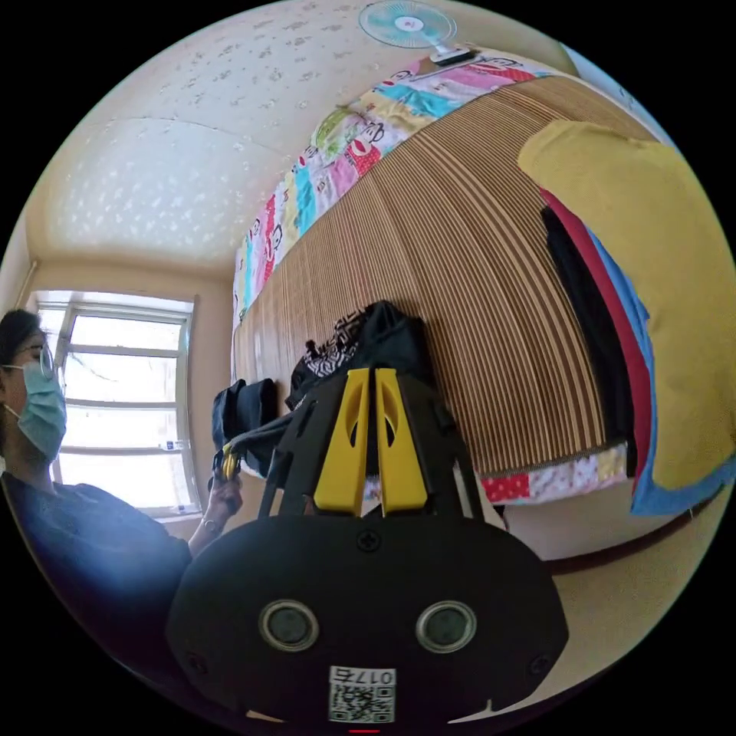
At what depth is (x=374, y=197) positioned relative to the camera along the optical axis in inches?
16.16

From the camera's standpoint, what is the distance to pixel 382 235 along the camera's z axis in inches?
15.48

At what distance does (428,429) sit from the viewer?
0.081 metres

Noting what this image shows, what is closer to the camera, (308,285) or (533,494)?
(533,494)

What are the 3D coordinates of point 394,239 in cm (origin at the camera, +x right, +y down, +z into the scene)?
(5.0, -26.6, 37.2)

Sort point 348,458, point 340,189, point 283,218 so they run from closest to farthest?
point 348,458, point 340,189, point 283,218

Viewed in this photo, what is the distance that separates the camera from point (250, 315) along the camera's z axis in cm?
90.9

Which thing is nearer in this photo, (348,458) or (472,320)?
(348,458)

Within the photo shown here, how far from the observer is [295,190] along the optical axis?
0.717 meters

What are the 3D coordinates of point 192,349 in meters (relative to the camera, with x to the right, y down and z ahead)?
(-1.254, -0.188, 1.225)

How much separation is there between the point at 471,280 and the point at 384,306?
0.145 m

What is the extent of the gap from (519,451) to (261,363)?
2.730 ft

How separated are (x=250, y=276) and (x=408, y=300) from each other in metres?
1.028

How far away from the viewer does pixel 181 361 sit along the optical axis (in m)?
1.249

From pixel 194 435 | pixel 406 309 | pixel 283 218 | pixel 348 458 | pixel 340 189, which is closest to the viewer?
pixel 348 458

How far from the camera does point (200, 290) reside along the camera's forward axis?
51.03 inches

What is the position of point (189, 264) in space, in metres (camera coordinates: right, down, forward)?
(-1.398, -0.862, 1.196)

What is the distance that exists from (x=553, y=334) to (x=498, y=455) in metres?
0.176

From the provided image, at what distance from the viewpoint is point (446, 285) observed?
1.003 ft

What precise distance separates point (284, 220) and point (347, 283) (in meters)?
0.618

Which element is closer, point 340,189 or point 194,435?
point 340,189

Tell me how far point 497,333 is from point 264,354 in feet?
2.499

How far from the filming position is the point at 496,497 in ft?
0.833
